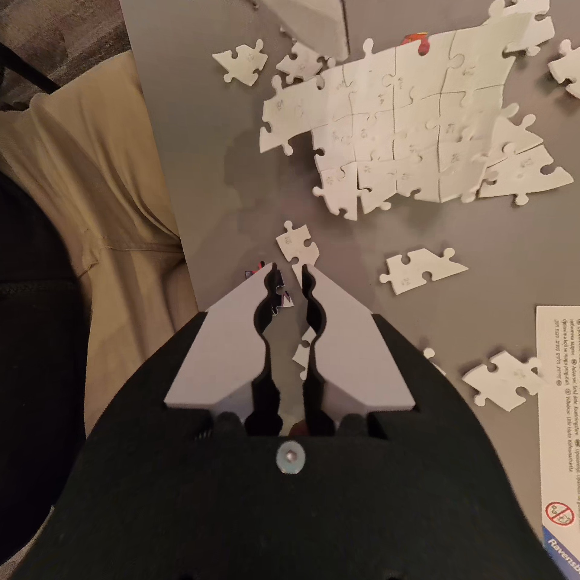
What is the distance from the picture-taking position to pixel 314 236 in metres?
0.167

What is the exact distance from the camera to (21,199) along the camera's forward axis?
0.207 m

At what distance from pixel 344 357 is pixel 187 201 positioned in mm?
177

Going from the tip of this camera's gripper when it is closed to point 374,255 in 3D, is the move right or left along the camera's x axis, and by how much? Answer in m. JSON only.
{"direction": "right", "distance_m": 0.054}

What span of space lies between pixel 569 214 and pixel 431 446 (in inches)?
6.35

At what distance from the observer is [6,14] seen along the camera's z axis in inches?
50.92

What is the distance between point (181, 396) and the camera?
0.212 feet

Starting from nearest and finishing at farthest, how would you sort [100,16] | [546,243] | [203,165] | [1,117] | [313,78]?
[546,243] < [313,78] < [203,165] < [1,117] < [100,16]

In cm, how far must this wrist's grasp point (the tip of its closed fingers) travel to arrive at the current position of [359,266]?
4.5

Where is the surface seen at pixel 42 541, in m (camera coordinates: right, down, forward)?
(-0.043, 0.043, 0.042)

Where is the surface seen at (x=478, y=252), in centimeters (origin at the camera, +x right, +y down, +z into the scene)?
(11.1, -2.2, 14.3)

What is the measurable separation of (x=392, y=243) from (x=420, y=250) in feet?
0.054

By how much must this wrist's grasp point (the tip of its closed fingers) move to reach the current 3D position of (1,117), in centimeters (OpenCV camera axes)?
(-27.9, -15.1, 8.3)

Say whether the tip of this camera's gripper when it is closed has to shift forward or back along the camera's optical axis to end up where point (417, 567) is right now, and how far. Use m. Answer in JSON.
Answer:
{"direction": "back", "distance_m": 0.115}

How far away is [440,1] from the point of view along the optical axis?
0.149 meters

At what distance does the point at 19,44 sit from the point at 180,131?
205.8 centimetres

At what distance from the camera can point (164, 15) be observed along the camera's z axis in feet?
0.656

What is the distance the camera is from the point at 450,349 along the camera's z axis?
0.478ft

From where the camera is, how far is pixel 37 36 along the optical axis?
4.050 feet

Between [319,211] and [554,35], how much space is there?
0.513 feet

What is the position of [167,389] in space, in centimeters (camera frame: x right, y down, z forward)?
(-3.3, 2.7, 6.6)

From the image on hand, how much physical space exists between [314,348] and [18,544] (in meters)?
0.288

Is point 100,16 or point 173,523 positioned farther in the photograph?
point 100,16

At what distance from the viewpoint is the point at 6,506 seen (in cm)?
16.3

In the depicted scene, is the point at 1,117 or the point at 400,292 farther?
the point at 1,117

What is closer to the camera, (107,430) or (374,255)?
(107,430)

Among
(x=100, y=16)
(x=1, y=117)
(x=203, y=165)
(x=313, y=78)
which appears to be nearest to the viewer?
(x=313, y=78)
